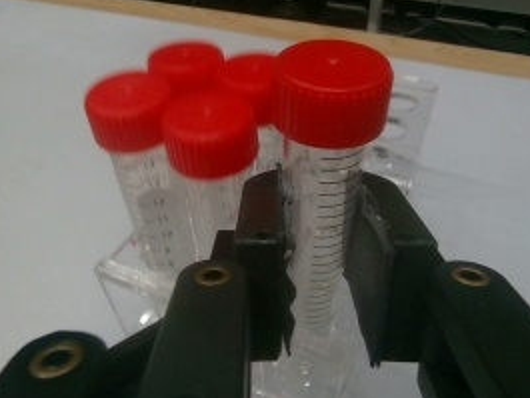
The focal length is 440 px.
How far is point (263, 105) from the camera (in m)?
0.086
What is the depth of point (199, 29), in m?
0.456
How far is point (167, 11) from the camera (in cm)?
55.5
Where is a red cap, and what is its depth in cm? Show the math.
Location: (335, 73)
Opposite edges: (277, 92), (389, 96)
Size in the image = sqrt((389 - 277)**2 + (96 - 92)**2) = 112 px
Real size ~ 1.7 cm
Depth = focal length * real size / size in the image = 440 * 1.7 / 112 = 6.7 cm
